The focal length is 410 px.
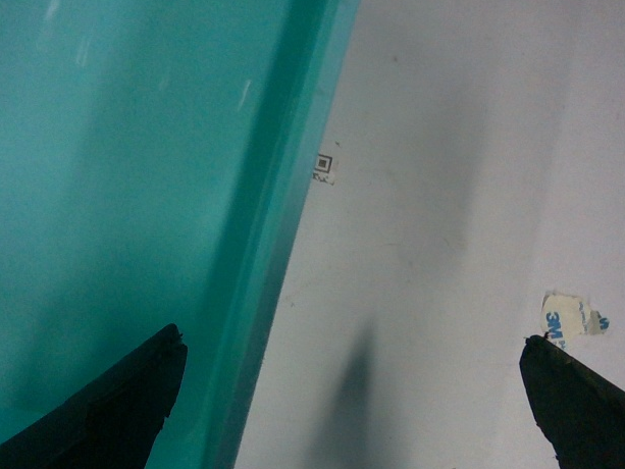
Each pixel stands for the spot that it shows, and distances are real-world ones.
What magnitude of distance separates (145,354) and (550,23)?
236 mm

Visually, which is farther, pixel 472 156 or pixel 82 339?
pixel 472 156

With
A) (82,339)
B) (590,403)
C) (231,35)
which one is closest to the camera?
(590,403)

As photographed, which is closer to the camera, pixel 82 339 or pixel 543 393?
pixel 543 393

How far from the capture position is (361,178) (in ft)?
0.594

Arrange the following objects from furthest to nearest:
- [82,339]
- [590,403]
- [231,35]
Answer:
[231,35] → [82,339] → [590,403]

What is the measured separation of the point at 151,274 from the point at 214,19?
11.3 centimetres

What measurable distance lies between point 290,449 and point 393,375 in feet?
0.170

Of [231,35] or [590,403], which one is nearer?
[590,403]

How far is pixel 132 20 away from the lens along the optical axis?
176 mm

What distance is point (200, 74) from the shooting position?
17.8 centimetres

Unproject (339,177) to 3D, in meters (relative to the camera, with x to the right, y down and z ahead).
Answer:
(0.012, -0.025, 0.179)

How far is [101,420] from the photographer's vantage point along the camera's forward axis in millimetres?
69

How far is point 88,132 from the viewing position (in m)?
0.169

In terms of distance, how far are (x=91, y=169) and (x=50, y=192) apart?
18 mm

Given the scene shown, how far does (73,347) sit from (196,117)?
105mm

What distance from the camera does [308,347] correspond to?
168 mm

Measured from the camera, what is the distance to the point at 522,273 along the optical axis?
0.612 ft

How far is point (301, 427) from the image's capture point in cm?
16.3

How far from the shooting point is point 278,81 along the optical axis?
0.183 meters

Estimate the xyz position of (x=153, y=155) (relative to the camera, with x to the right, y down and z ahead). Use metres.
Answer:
(-0.066, -0.033, 0.171)

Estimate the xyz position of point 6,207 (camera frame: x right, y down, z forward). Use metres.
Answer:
(-0.119, -0.011, 0.160)
